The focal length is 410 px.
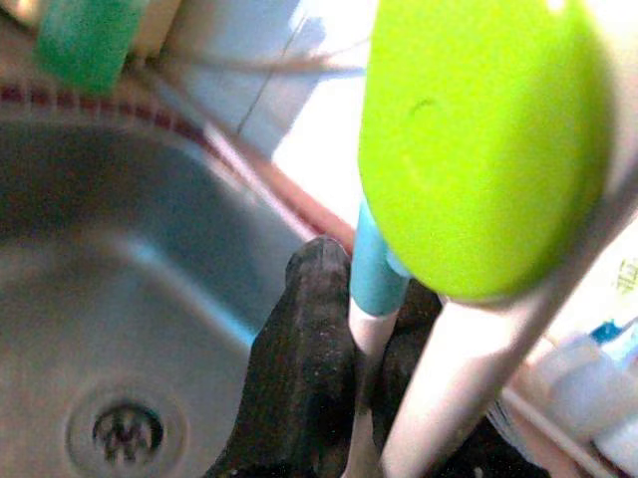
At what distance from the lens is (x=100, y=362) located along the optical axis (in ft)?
1.051

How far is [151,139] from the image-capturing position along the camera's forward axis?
0.376 m

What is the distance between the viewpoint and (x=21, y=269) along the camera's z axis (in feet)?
1.089

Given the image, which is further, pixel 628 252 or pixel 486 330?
pixel 628 252

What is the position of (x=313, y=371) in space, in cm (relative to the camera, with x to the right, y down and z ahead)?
(-0.1, 2.0, 5.8)

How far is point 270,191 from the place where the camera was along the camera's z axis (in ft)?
1.273

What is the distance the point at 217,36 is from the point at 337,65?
0.146 meters

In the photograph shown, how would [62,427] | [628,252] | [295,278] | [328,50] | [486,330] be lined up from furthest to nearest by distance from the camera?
[328,50] > [628,252] > [62,427] > [295,278] > [486,330]

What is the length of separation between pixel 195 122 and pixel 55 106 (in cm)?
13.2

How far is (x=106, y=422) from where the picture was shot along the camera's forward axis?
0.952 feet

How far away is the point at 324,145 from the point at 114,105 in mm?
209

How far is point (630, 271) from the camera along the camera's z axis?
0.307 m

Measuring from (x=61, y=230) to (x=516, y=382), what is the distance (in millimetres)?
432

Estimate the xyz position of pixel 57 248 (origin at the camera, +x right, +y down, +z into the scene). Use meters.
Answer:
(-0.237, 0.014, 0.362)

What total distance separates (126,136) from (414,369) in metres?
0.371

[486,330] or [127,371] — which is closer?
[486,330]

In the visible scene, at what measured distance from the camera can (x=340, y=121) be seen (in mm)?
433

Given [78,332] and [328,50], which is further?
[328,50]

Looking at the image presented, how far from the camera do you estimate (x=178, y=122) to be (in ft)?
1.299

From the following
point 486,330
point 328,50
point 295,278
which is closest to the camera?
point 486,330

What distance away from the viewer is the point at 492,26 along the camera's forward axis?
0.039m

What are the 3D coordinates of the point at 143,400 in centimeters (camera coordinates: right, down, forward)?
(-13.9, 13.4, 31.7)
